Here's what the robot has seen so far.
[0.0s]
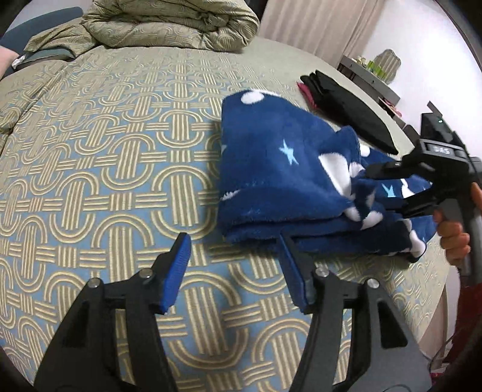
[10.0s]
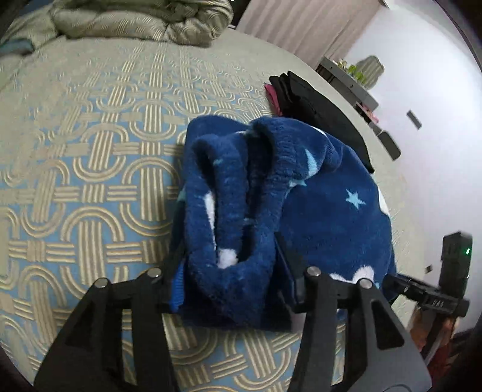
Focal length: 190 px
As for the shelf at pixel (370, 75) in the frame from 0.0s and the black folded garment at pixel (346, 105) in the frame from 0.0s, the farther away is the shelf.
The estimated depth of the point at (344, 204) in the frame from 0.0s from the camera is 14.1 centimeters.
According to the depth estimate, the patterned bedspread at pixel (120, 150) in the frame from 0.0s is 19.1 centimeters from the camera.
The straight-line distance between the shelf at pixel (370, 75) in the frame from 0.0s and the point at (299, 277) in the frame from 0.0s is 269.7 centimeters.
